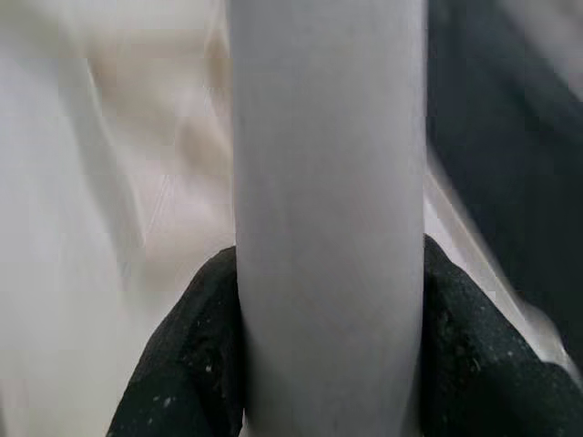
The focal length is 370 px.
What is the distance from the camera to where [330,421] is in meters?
0.062

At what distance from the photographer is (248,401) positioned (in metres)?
0.070

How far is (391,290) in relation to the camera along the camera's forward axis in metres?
0.060

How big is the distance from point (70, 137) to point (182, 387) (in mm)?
209

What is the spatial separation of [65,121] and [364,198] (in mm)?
224

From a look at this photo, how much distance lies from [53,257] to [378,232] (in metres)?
0.189

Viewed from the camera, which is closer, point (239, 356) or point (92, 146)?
point (239, 356)

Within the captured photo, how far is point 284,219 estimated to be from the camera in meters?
0.059

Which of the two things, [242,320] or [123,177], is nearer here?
[242,320]

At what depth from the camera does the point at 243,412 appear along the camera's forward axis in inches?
2.76

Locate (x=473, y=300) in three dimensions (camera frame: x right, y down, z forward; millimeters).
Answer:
(30, 14, 62)

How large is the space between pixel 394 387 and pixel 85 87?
240 mm

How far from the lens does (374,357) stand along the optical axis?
0.198 ft

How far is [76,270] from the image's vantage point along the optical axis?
18.8 cm

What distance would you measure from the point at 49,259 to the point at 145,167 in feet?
0.224

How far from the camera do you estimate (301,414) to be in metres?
0.063

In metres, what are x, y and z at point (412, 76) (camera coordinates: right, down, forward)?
(0.020, -0.023, 0.060)

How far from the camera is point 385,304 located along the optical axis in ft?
0.196

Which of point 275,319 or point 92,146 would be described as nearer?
point 275,319

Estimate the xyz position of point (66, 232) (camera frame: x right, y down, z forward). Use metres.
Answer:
(-0.120, 0.009, 0.196)

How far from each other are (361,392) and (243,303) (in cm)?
2.5
